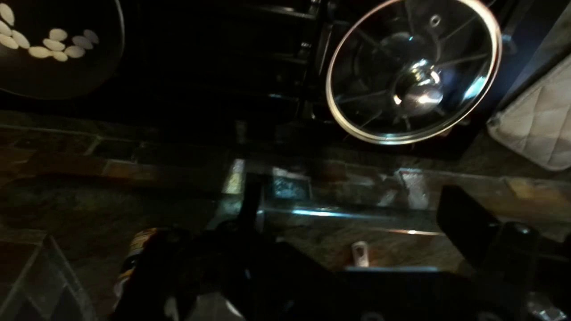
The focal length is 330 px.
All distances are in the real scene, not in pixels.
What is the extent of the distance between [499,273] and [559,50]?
1.596 feet

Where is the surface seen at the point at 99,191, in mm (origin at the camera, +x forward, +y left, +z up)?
(366, 211, -33)

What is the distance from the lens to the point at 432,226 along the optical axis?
0.425 meters

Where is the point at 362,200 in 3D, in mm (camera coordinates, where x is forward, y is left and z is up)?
(498, -114, -59)

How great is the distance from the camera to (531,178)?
594mm

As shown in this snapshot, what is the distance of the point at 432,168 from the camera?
57.2cm

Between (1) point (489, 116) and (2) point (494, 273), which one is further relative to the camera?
(1) point (489, 116)

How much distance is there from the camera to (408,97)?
36.0cm

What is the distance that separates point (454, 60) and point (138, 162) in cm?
44.0

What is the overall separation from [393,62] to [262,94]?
0.532ft

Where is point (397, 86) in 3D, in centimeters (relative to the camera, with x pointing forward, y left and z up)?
(37.3, -12.5, 8.6)

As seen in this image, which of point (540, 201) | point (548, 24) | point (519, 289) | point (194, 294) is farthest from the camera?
point (540, 201)

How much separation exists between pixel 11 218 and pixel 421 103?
47.9 cm

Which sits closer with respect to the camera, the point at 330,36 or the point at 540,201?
the point at 330,36

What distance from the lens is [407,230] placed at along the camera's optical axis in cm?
41.9

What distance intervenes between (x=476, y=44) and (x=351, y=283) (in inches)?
14.52

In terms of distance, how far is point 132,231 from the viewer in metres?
0.392

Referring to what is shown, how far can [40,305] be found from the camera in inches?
15.20

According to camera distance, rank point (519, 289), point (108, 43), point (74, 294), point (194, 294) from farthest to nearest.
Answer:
1. point (74, 294)
2. point (108, 43)
3. point (194, 294)
4. point (519, 289)

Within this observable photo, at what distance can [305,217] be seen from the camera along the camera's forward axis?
393 millimetres

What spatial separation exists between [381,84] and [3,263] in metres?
0.468

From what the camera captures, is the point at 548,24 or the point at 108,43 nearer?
the point at 108,43

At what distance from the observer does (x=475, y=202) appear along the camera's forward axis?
136mm
